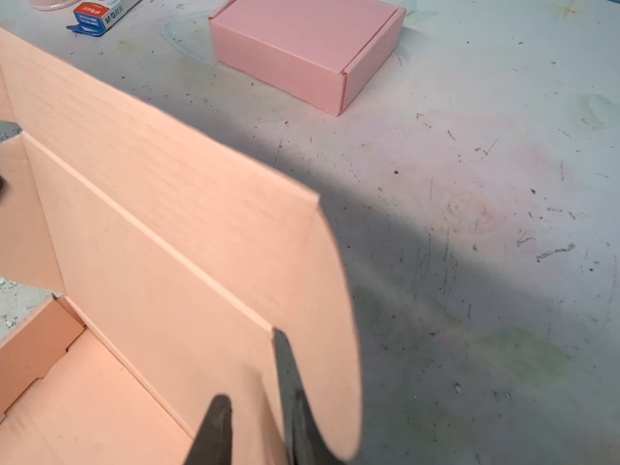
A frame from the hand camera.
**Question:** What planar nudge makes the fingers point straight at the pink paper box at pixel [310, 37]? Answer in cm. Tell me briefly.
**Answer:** About 5.2 cm right and 6.4 cm up.

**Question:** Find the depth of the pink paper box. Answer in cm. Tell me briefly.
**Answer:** Looks like 32.3 cm.

